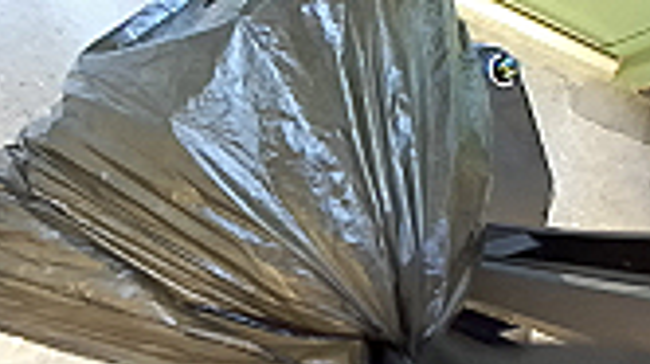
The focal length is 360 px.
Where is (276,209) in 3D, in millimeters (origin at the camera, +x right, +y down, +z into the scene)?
(-17, 10, 127)

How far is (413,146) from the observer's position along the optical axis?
0.13 m

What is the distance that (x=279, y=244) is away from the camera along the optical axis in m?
0.12

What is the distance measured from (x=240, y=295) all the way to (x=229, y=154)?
0.05 meters

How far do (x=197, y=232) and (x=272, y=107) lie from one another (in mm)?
56

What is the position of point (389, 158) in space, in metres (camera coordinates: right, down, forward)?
(0.024, -0.009, 0.130)

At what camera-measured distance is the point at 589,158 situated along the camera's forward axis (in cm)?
98.9

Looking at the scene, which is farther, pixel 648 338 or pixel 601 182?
pixel 601 182

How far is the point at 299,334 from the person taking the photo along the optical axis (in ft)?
0.41

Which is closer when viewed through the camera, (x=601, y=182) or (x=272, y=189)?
(x=272, y=189)

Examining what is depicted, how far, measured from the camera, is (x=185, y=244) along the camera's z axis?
139 mm

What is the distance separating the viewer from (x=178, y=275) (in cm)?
14.1

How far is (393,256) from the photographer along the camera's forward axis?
0.12 metres

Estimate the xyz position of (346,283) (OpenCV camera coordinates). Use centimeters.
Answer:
(0.7, 3.4, 12.0)

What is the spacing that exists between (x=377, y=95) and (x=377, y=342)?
8.9 centimetres

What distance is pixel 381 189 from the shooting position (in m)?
0.13

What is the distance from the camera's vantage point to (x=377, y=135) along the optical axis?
132mm

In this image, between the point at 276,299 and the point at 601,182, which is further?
the point at 601,182

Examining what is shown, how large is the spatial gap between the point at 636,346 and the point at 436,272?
82 mm

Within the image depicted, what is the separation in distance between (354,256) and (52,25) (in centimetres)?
75.8

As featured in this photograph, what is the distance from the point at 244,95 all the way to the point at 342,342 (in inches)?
3.80
